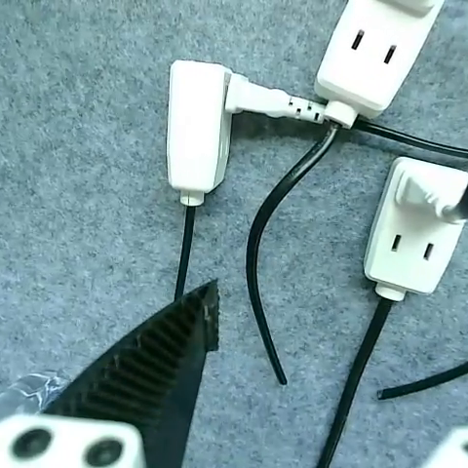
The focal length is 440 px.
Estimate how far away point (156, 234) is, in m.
0.207
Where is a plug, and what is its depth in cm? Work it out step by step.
Position in the image: (411, 244)
Edge pixels: (394, 299), (437, 164)
Size in pixels = sqrt((437 - 394)^2 + (299 - 164)^2) = 142 px
Physical size: about 5.4 cm
Distance from the camera = focal length * physical size / size in pixels = 440 * 5.4 / 142 = 16.7 cm
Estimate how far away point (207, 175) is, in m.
0.167
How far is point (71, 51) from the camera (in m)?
0.194
